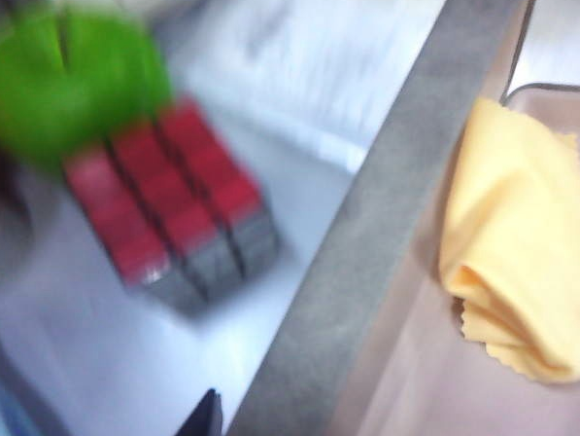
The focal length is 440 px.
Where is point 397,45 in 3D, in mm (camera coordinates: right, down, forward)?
(59, -94, 242)

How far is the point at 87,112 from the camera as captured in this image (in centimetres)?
17.4

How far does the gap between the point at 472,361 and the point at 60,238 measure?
0.190 meters

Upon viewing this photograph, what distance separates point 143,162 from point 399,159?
0.344 ft

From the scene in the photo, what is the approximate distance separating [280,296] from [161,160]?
0.262 ft

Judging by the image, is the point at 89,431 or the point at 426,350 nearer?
the point at 426,350

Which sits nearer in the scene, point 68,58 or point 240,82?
point 68,58

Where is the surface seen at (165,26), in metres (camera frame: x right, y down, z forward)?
(-0.072, -0.110, 0.256)

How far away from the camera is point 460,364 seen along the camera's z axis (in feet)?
0.434

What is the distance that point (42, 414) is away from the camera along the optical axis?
0.186 meters

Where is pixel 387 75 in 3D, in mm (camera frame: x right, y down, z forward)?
(52, -76, 235)

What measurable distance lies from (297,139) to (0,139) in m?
0.131

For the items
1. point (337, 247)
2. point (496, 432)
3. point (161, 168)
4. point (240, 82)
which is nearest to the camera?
point (337, 247)

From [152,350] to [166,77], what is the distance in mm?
121

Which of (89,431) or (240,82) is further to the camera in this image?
(240,82)

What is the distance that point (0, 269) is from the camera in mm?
204

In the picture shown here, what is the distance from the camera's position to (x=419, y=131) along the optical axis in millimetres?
105

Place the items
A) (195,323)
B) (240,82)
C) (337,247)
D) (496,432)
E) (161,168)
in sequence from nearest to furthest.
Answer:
1. (337,247)
2. (496,432)
3. (161,168)
4. (195,323)
5. (240,82)

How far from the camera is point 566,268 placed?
0.415 ft

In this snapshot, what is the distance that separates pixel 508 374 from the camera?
12.8 cm

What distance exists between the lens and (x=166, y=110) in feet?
0.639

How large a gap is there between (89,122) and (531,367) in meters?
0.174

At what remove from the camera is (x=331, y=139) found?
226 mm
